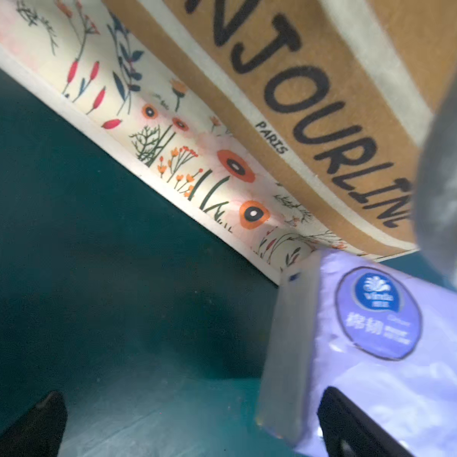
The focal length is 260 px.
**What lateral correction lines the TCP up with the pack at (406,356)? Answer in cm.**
From here, 9.8 cm to the right.

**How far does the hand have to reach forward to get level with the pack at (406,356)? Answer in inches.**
Something like 0.8 in.

